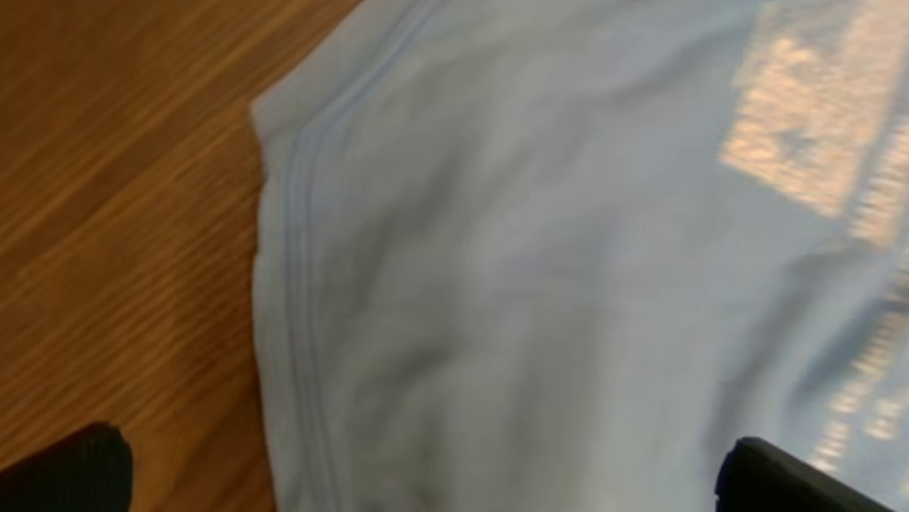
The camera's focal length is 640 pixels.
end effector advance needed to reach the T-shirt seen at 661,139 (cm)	15.6
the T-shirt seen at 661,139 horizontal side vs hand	right
